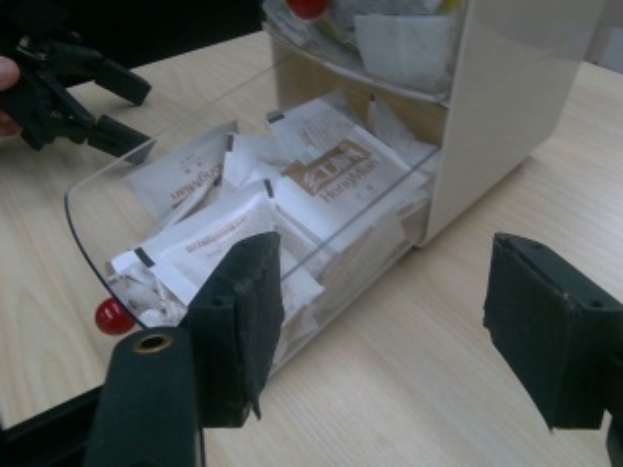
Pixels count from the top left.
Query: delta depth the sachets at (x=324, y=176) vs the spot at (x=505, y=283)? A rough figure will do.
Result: 12 cm
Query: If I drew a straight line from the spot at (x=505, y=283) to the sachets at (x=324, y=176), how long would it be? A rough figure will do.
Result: 13 cm
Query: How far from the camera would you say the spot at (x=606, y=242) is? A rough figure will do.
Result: 25 cm
